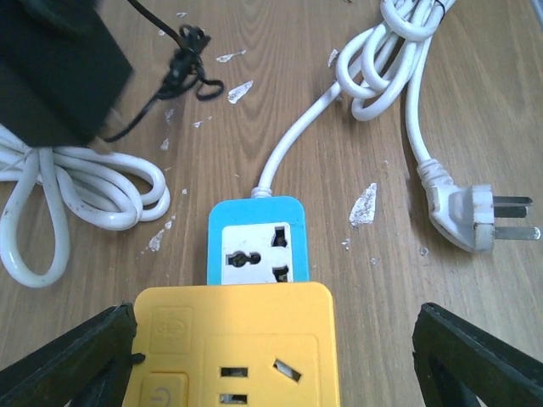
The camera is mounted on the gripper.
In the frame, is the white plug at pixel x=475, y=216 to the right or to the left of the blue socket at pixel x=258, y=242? Right.
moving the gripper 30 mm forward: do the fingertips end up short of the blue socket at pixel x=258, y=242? Yes.
